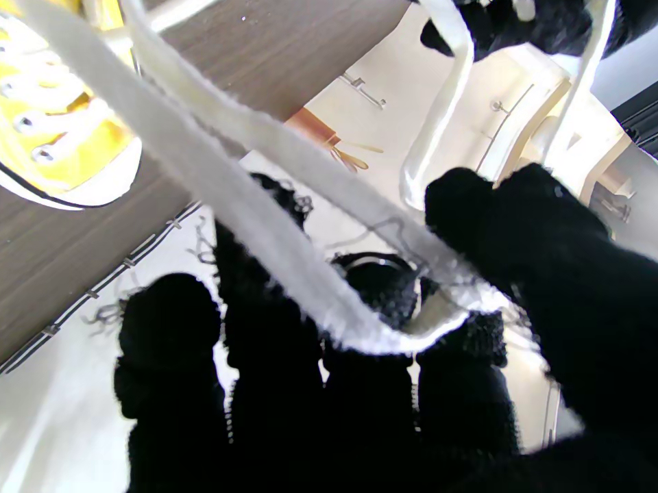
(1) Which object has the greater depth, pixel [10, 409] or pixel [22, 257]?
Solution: Pixel [10, 409].
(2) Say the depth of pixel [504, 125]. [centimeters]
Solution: ~79.2 cm.
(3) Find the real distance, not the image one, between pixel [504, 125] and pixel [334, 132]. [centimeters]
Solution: ~40.9 cm.
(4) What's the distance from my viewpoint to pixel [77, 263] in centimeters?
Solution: ~34.7 cm.
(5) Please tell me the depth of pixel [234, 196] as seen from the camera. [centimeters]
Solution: ~7.9 cm.
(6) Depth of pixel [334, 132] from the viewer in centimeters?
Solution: ~61.3 cm.
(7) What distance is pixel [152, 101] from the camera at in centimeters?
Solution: ~7.9 cm.
